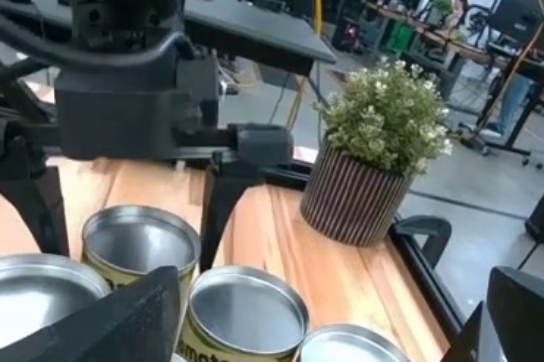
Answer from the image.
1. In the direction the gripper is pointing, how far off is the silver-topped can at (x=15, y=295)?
Estimated 89mm.
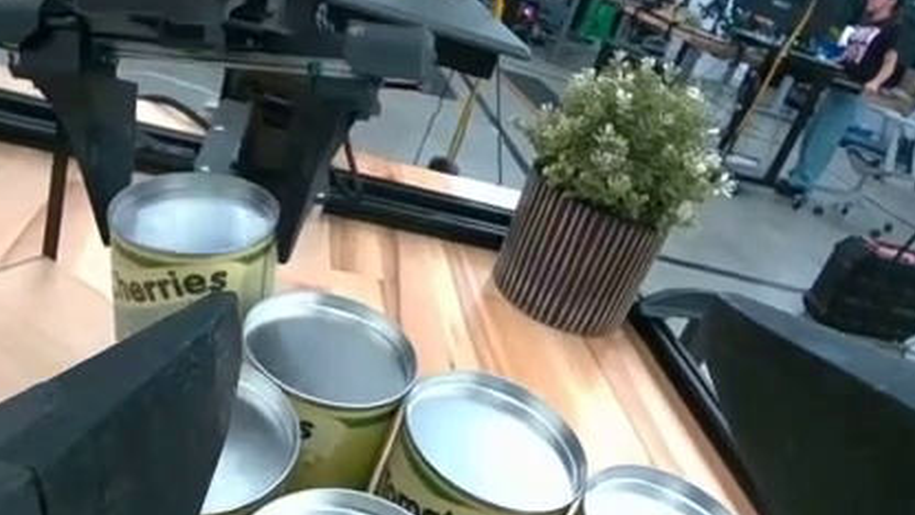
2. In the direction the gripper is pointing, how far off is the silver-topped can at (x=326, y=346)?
Estimated 136mm.
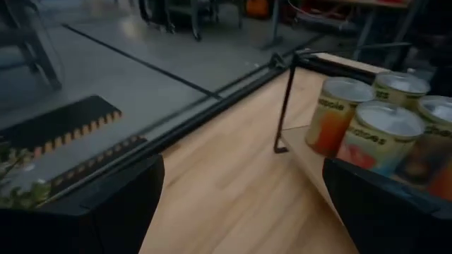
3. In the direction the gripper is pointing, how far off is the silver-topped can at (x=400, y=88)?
Estimated 212mm.
